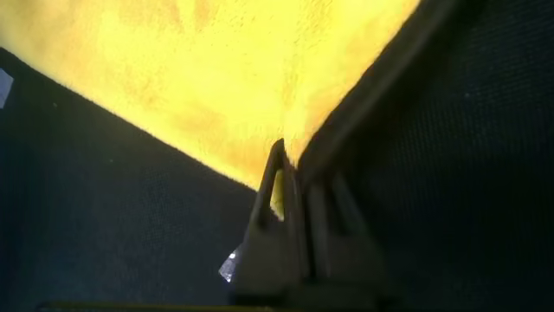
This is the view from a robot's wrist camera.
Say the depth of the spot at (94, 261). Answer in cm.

I'd say 18 centimetres.

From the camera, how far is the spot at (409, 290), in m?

Roughly 0.12 metres from the viewpoint.

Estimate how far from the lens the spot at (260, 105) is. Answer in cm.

The spot at (260, 105) sits about 13 centimetres away.

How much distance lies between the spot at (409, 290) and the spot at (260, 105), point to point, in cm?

Looks like 10 centimetres.

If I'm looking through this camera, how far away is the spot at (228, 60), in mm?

I'd say 127 millimetres.

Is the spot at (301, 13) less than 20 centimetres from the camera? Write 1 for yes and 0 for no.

1

